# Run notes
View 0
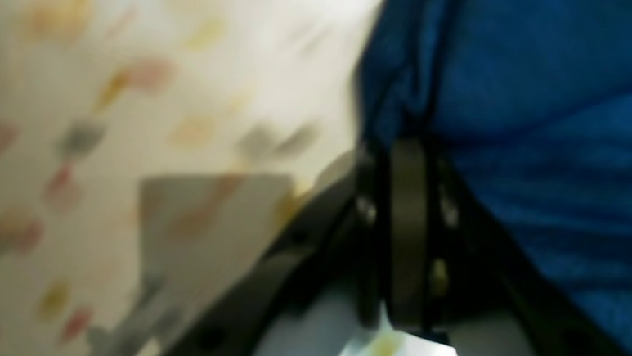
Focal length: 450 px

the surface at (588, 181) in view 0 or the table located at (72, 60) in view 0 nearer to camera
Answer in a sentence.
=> The surface at (588, 181) in view 0 is the nearer one.
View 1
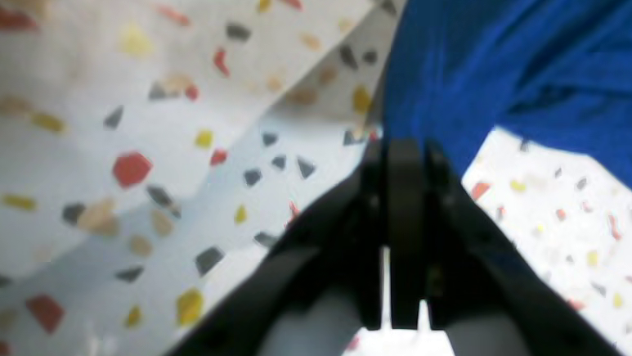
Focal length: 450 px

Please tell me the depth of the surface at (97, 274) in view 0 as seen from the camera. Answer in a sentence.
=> The depth is 14.4 centimetres.
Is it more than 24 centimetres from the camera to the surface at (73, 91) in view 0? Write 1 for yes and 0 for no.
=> 0
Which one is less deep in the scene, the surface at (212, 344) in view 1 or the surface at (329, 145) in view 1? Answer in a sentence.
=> I'd say the surface at (212, 344) in view 1.
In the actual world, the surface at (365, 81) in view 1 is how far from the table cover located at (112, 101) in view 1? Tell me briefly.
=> Best guess: 11.0 centimetres.
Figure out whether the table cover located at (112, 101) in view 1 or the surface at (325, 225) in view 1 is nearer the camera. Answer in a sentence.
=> I'd say the surface at (325, 225) in view 1.
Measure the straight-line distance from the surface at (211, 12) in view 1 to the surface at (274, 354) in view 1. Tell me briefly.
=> Straight line: 17.7 centimetres.
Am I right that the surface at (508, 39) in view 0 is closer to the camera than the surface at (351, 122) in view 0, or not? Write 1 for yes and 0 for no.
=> 1
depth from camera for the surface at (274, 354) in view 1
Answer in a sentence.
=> The camera is 6.6 centimetres from the surface at (274, 354) in view 1.
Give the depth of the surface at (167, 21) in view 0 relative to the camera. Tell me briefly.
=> Somewhere near 13.8 centimetres.
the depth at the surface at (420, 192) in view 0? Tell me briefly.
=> 9.6 centimetres, roughly.
